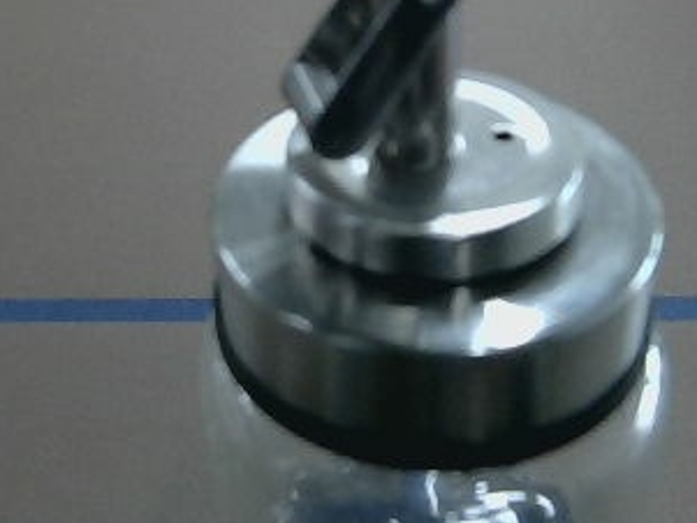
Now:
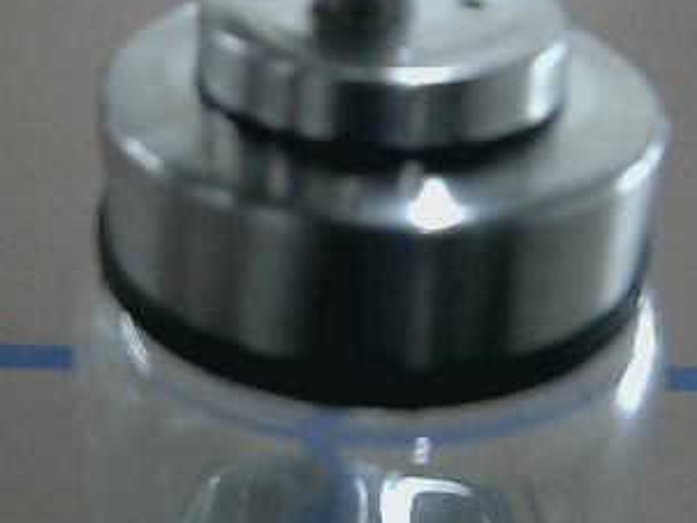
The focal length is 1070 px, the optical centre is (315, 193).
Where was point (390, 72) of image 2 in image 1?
[438, 226]
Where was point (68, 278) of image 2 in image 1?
[159, 233]
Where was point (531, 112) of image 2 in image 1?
[556, 234]
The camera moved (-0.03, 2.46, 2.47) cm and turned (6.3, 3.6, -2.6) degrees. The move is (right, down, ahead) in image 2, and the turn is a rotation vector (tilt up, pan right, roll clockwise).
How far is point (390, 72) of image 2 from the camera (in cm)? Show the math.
Same point in image 1: (438, 226)
Lens distortion: small
Without the rotation = (438, 226) rotated by (-6.3, -3.6, 2.6) degrees = (367, 348)
Disparity in y = 348 - 72 = 276 px
Pixels from centre = 348 - 193 = 155 px
Depth = (focal length · move down - pixels from centre · move ahead) / disparity = (1070 · 2.46 - 155 · 2.47) / 276 = (2632.2 - 382.85) / 276 = 2249.35 / 276 = 8.1 cm
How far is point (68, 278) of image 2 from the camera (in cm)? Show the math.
Same point in image 1: (159, 233)
Lens distortion: small
Without the rotation = (159, 233) rotated by (-6.3, -3.6, 2.6) degrees = (83, 344)
Disparity in y = 344 - 278 = 66 px
Pixels from centre = 344 - 193 = 151 px
Depth = (focal length · move down - pixels from centre · move ahead) / disparity = (1070 · 2.46 - 151 · 2.47) / 66 = (2632.2 - 372.97) / 66 = 2259.23 / 66 = 34.2 cm
